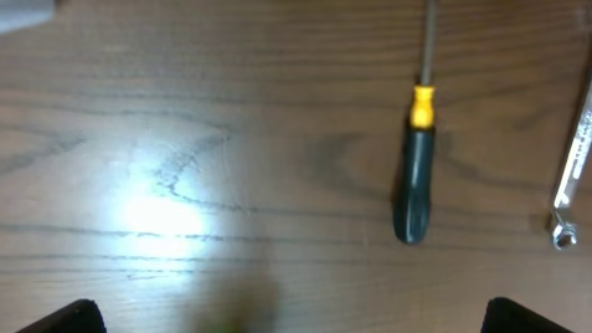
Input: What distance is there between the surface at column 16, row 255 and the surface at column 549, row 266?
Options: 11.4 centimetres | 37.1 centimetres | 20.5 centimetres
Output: 37.1 centimetres
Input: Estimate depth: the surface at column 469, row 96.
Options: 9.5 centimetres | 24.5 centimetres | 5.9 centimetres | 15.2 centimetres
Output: 24.5 centimetres
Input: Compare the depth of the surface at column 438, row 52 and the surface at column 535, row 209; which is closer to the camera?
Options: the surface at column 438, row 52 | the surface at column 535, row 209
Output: the surface at column 438, row 52
